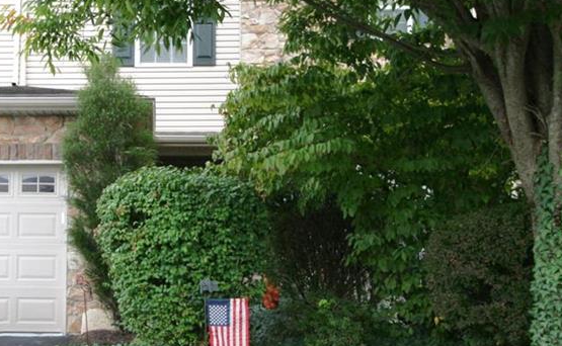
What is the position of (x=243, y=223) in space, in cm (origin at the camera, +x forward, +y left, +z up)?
(780, 38, -50)

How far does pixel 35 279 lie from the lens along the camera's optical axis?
1003 centimetres

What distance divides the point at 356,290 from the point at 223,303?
1.99 meters

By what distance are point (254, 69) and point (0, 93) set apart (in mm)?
4446

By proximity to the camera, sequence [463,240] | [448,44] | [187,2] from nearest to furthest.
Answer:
[187,2], [463,240], [448,44]

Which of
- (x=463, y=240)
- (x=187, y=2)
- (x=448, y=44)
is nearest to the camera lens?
(x=187, y=2)

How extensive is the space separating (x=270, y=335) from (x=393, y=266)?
146 centimetres

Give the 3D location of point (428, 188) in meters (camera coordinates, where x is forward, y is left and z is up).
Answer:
(7.78, -1.42, -0.15)

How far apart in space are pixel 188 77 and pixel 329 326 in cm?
575

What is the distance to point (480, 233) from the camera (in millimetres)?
6930

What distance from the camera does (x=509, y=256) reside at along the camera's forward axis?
678 cm

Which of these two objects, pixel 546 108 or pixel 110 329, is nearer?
pixel 546 108

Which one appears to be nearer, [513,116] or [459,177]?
[513,116]

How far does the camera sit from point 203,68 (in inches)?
479

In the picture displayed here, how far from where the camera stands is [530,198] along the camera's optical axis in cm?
654

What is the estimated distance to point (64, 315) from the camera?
9.96m

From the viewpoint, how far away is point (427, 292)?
25.4ft

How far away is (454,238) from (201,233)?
232 centimetres

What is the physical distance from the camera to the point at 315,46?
7.67 meters

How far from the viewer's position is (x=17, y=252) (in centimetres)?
1002

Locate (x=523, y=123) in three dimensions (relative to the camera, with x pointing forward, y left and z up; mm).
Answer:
(6447, -1918, 398)

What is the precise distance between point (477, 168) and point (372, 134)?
105 cm
